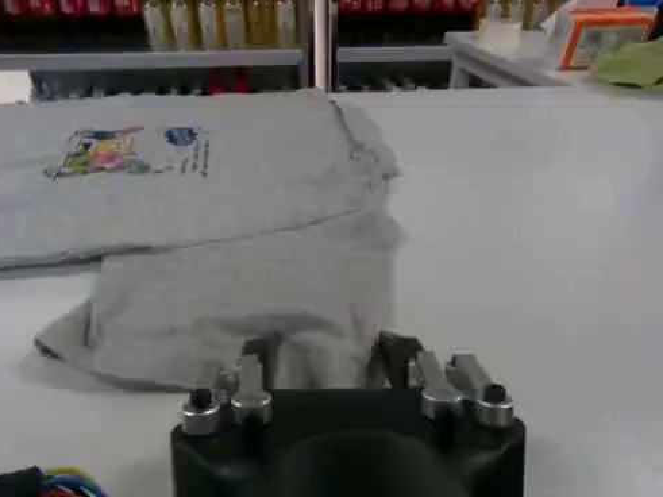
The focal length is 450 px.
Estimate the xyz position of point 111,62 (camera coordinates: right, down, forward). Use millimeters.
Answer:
(-615, -517, 1236)

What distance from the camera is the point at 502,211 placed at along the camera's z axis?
350 millimetres

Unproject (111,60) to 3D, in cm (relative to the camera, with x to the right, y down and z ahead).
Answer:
(-61.3, -52.3, 123.2)

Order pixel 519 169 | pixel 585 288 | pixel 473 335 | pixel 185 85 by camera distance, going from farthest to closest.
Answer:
1. pixel 185 85
2. pixel 519 169
3. pixel 585 288
4. pixel 473 335

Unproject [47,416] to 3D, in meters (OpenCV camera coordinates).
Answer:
(-0.131, 0.077, 0.200)

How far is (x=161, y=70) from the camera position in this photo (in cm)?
131.3

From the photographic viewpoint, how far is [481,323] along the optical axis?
0.826 ft

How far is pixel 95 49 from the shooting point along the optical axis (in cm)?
124.9

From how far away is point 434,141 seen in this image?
45.1 centimetres

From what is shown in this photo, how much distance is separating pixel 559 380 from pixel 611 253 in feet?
0.44

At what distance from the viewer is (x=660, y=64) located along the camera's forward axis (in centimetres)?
69.5

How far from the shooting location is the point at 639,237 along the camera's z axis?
0.33 m

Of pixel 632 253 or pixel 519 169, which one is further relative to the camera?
pixel 519 169

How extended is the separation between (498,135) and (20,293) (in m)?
0.44

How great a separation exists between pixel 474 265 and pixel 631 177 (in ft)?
0.71

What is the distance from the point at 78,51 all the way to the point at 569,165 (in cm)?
132.5

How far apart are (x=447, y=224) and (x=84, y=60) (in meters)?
1.29

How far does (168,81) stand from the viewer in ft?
4.34

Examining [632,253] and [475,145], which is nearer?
[632,253]

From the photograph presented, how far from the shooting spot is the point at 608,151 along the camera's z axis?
444 millimetres

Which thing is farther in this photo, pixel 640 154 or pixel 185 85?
pixel 185 85

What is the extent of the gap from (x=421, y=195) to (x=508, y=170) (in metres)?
0.10

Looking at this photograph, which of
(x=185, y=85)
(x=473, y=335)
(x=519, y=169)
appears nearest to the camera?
(x=473, y=335)
